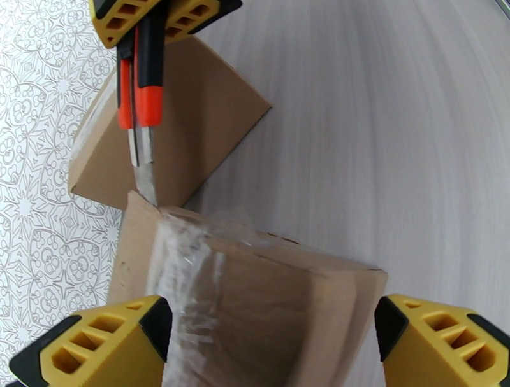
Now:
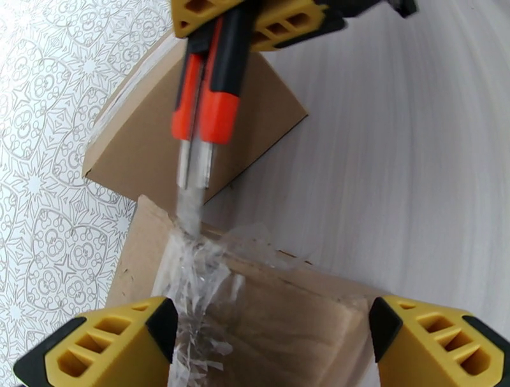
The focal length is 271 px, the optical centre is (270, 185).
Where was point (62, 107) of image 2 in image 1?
[42, 129]
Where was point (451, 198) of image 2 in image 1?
[414, 168]
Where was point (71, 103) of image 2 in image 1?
[49, 124]
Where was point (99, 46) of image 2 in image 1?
[70, 64]
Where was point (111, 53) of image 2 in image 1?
[82, 70]
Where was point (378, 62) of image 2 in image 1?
[334, 47]
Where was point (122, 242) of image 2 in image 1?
[113, 251]
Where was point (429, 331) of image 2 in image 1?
on the gripper
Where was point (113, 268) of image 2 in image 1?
[109, 277]
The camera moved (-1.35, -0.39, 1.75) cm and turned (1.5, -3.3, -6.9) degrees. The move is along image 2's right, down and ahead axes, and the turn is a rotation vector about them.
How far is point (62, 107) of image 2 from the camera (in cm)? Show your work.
Match in image 1: (42, 129)
Lens distortion: too large to triangulate
Depth by eye ≈ 35.5 cm
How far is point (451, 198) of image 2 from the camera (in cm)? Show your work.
Match in image 1: (414, 168)
Lens distortion: too large to triangulate
Depth by eye ≈ 19.4 cm
